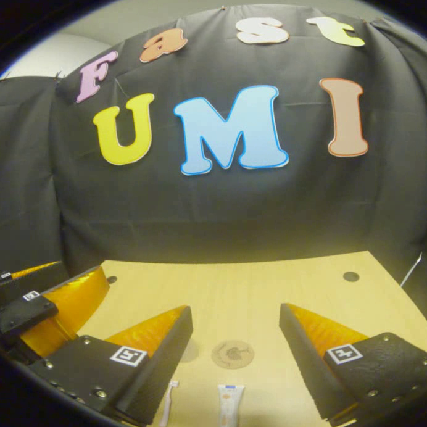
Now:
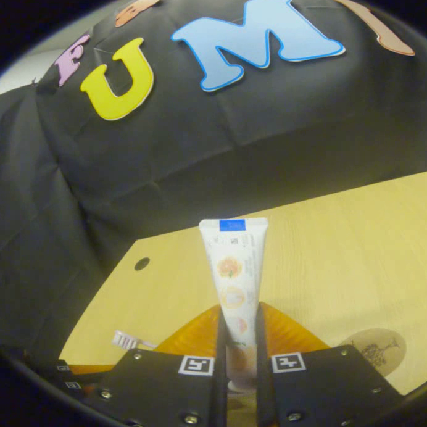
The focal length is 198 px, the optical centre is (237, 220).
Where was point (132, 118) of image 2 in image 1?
[126, 169]
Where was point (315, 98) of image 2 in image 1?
[253, 197]
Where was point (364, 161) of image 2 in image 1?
[276, 243]
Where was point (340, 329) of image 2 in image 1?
[219, 338]
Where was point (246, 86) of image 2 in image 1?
[211, 178]
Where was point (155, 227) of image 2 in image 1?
[120, 253]
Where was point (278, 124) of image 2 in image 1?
[223, 210]
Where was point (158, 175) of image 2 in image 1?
[134, 219]
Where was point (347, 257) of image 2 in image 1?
[236, 303]
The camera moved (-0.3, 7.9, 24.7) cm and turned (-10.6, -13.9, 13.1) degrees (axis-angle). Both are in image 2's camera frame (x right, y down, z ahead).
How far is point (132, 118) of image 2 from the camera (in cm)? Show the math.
Match in image 1: (126, 169)
Lens distortion: too large to triangulate
Depth: about 43.5 cm
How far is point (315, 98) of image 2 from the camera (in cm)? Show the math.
Match in image 1: (253, 197)
Lens distortion: too large to triangulate
Depth: about 32.9 cm
